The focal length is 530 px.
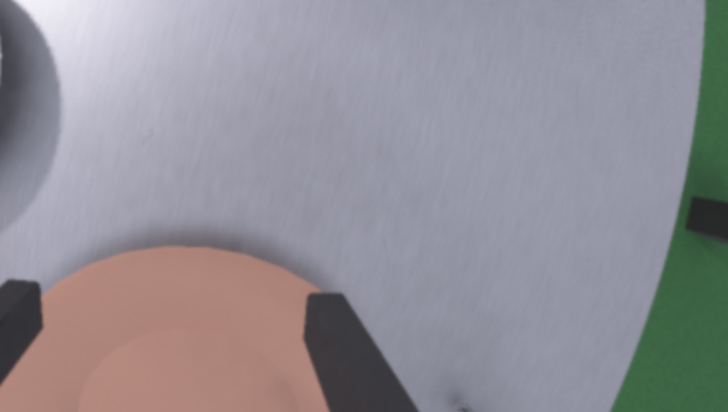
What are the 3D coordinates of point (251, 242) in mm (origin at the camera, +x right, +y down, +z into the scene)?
(-52, 17, 242)

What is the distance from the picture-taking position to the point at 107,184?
0.220 metres

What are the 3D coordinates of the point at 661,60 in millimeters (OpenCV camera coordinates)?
(197, -87, 298)

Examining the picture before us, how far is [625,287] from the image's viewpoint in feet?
1.017

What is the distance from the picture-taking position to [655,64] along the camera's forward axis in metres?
0.296

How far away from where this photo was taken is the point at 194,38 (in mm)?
222

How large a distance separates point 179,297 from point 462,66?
17.8 cm

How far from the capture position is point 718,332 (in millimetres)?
1618

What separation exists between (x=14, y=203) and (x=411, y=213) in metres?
0.193

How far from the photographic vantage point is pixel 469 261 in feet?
0.901

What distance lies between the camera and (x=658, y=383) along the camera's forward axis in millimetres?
1553

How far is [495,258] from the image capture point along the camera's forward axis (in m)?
0.279

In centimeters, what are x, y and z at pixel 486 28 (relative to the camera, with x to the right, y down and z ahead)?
(6.7, -8.9, 26.1)

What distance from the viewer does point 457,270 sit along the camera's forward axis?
0.273 metres
